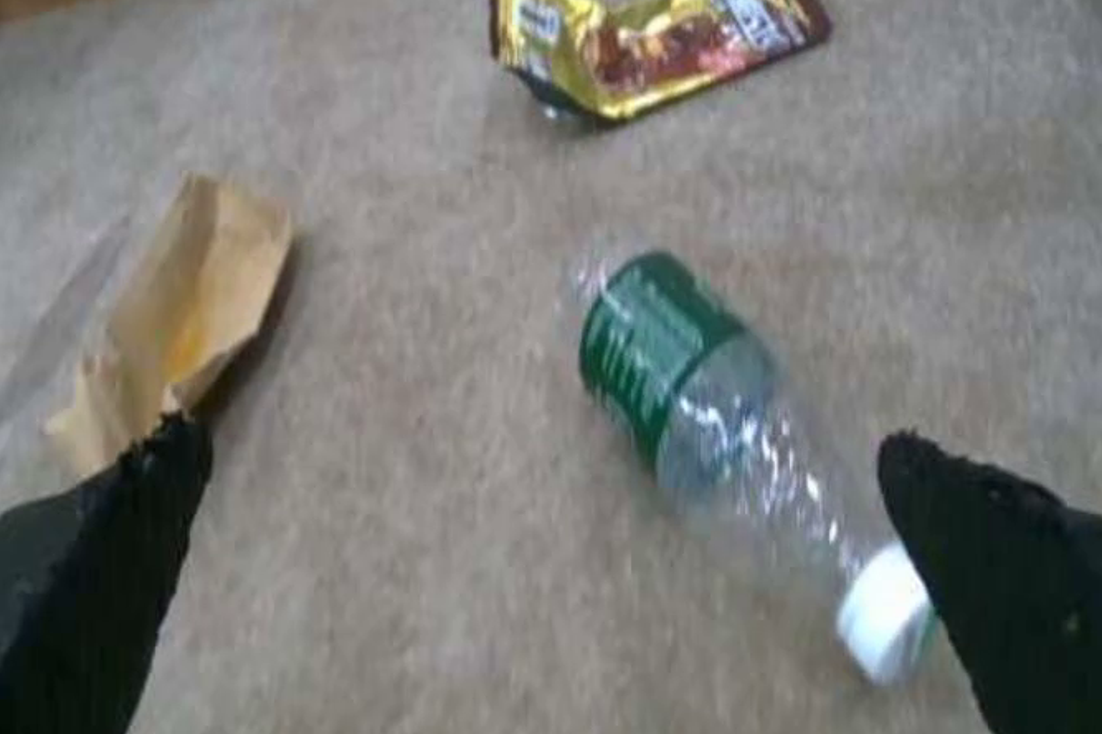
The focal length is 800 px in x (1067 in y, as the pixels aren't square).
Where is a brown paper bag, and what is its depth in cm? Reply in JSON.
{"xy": [194, 301], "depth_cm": 44.6}
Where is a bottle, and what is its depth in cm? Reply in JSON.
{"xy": [684, 376], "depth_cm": 29.3}
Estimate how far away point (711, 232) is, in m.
0.41
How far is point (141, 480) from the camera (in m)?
0.10
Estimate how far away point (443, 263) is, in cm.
46.5
